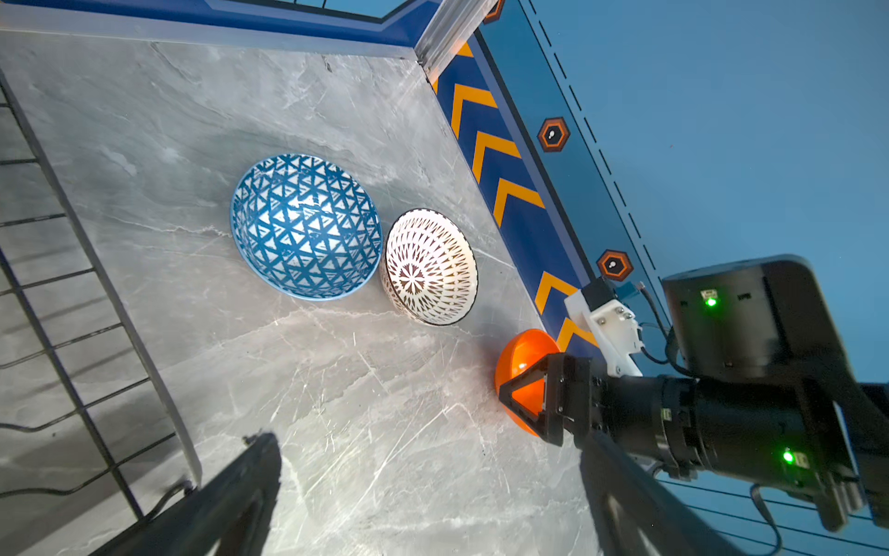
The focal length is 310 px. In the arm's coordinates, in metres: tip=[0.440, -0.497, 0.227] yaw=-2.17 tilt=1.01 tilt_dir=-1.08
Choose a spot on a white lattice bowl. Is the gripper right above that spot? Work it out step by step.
White lattice bowl: at (431, 267)
Where the gripper would land: (276, 427)
Gap right in the image: about 0.134 m
Gap up in the image: about 0.153 m
Image right, in the arm's axes = (cos(yaw), sin(yaw)) = (cos(-2.17), sin(-2.17)) = (-0.564, -0.826)
Image up, in the arm's axes = (-sin(yaw), cos(yaw)) = (0.826, -0.564)
Move = gap right * image right + gap up * image up = 0.134 * (-0.564, -0.826) + 0.153 * (0.826, -0.564) = (0.051, -0.197) m
Target = tip + move = (0.440, -0.497) + (0.051, -0.197) = (0.491, -0.694) m
Length of the move = sqrt(0.051^2 + (-0.197)^2) = 0.203 m
Lined up (within 0.02 m)? 0.203 >= 0.02, so no
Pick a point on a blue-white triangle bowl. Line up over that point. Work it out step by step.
Blue-white triangle bowl: at (306, 226)
Where the gripper would land: (276, 427)
Gap right in the image: about -0.005 m (measured parallel to the ground, though from here the point appears right of the landing spot)
Gap up in the image: about 0.161 m
Image right, in the arm's axes = (cos(yaw), sin(yaw)) = (cos(-2.17), sin(-2.17)) = (-0.564, -0.826)
Image up, in the arm's axes = (-sin(yaw), cos(yaw)) = (0.826, -0.564)
Move = gap right * image right + gap up * image up = -0.005 * (-0.564, -0.826) + 0.161 * (0.826, -0.564) = (0.136, -0.087) m
Target = tip + move = (0.440, -0.497) + (0.136, -0.087) = (0.576, -0.584) m
Length of the move = sqrt(0.136^2 + (-0.087)^2) = 0.161 m
Lined up before moving (within 0.02 m)? 0.161 >= 0.02, so no
